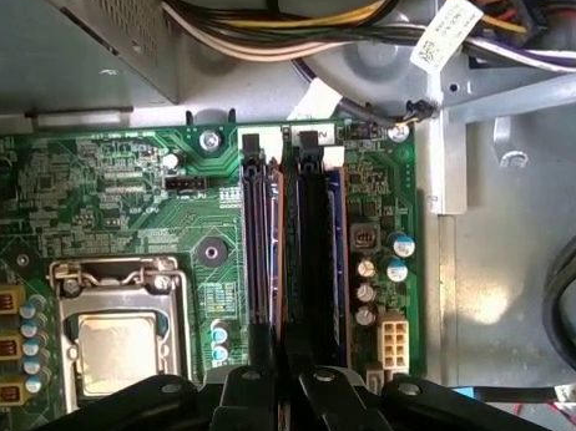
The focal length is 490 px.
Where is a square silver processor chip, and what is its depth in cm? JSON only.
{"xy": [117, 344], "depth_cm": 19.1}
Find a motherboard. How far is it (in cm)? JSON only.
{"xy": [26, 275], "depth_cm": 19.5}
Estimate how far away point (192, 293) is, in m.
0.19
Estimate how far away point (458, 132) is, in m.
0.19
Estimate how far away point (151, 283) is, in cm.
19.2
